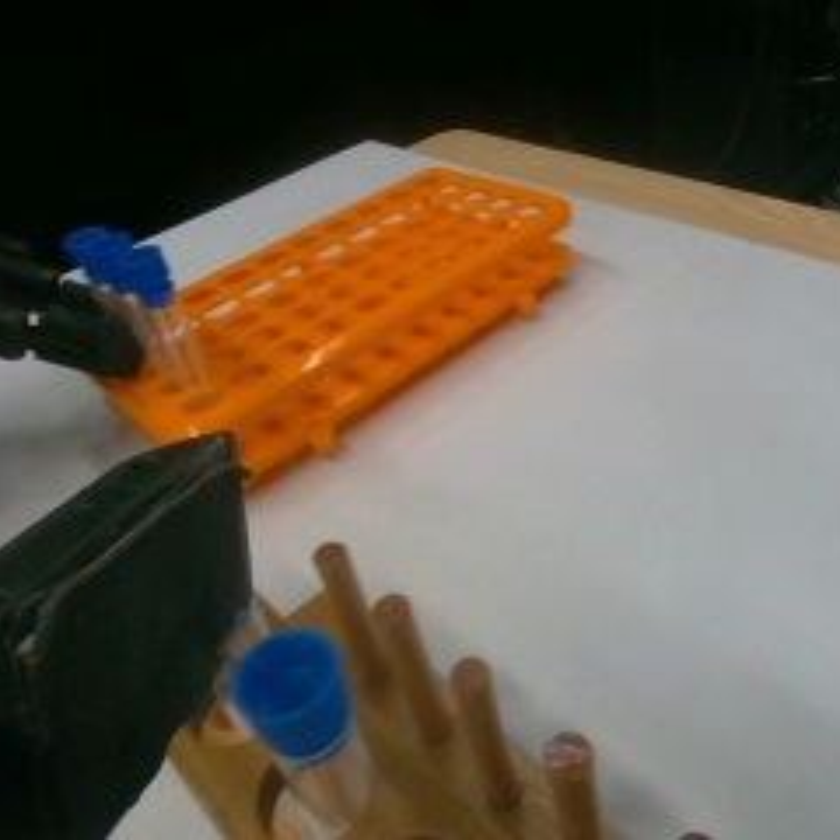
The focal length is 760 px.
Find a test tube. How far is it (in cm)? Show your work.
Position in the image: (295, 705)
Endpoints: (268, 747), (351, 719)
Apparent size = sqrt((351 - 268)^2 + (747 - 719)^2) = 88 px
Actual size: about 1.3 cm
Depth = focal length * actual size / apparent size = 760 * 1.3 / 88 = 11.2 cm
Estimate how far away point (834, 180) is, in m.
1.884
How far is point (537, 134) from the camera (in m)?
1.744
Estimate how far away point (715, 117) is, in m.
1.550
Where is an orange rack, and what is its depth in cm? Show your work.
Position in the image: (362, 299)
Endpoints: (136, 426), (567, 217)
Apparent size = sqrt((567 - 136)^2 + (426 - 217)^2) = 479 px
Actual size: about 23.7 cm
Depth = focal length * actual size / apparent size = 760 * 23.7 / 479 = 37.6 cm
